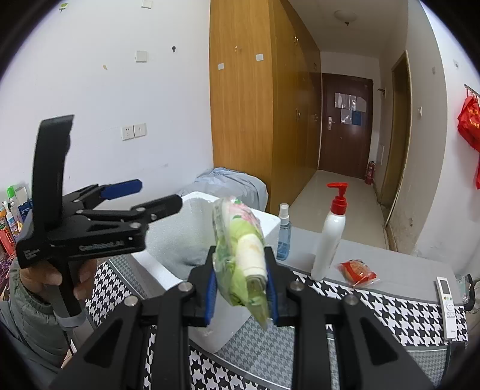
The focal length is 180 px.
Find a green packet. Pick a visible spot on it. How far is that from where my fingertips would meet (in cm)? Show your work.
Where the fingertips would meet: at (241, 254), depth ≈ 12.9 cm
Green packet: at (239, 256), depth ≈ 9.4 cm
Ahead = object depth − fingertip depth = 9.4 − 12.9 = -3.5 cm
Right of the fingertips ≈ -0.2 cm
Down from the fingertips ≈ -0.9 cm
Total distance = √(ahead² + right² + down²) = √((-3.5)² + (-0.2)² + (-0.9)²) = 3.6 cm
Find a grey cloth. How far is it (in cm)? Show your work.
Position in the image: (217, 182)
Edges: (194, 180), (268, 194)
Span in pixels = √((268 − 194)² + (194 − 180)²) = 75 px
Actual span ≈ 62.5 cm
Distance from the camera = focal length × actual span ÷ span in pixels = 180 × 62.5 ÷ 75 = 150.0 cm
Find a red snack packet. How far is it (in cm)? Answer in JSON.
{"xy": [359, 275], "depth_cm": 29.7}
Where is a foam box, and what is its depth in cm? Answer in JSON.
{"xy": [187, 229], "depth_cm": 32.7}
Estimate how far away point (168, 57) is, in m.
0.93
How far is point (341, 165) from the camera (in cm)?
323.4
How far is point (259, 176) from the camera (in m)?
1.50
